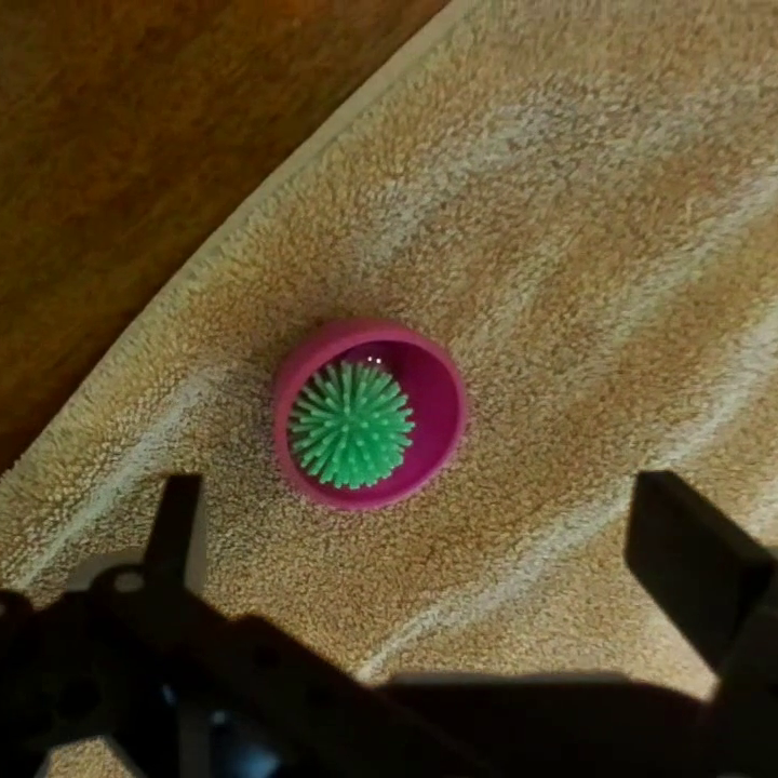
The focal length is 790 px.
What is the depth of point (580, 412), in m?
0.287
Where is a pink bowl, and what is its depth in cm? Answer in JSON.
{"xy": [360, 338], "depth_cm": 22.1}
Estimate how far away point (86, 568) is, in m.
0.271
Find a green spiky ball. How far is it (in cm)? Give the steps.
Position in the image: (350, 428)
Edges: (339, 486), (363, 364)
Size in the image = sqrt((363 - 339)**2 + (486 - 364)**2) = 124 px
Actual size ~ 3.7 cm
Depth = focal length * actual size / size in the image = 790 * 3.7 / 124 = 23.6 cm
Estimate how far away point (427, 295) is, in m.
0.254
